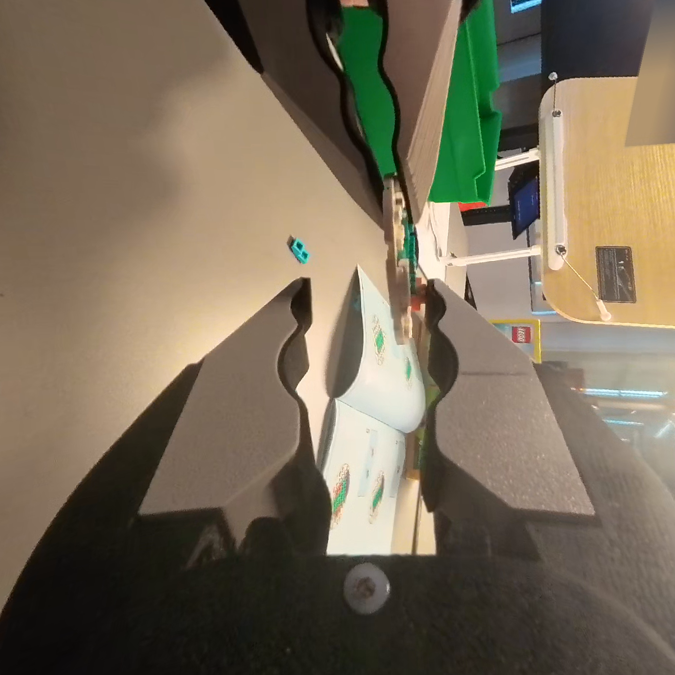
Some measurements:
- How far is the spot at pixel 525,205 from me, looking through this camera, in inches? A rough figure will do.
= 60
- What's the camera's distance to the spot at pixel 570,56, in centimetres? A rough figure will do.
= 110
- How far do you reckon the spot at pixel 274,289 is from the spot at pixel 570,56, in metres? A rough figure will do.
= 1.42
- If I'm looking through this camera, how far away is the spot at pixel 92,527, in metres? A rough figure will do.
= 0.07
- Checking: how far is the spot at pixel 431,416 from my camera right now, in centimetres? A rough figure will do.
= 8
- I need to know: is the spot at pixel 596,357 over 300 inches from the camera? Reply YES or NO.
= NO
